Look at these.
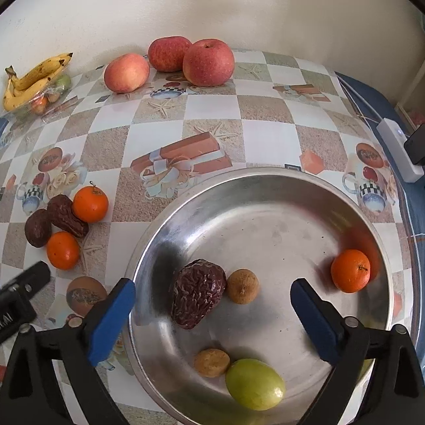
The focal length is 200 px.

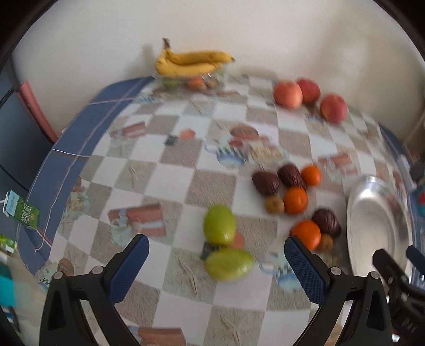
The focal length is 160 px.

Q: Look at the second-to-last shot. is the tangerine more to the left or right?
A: right
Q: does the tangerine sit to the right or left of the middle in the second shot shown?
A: right
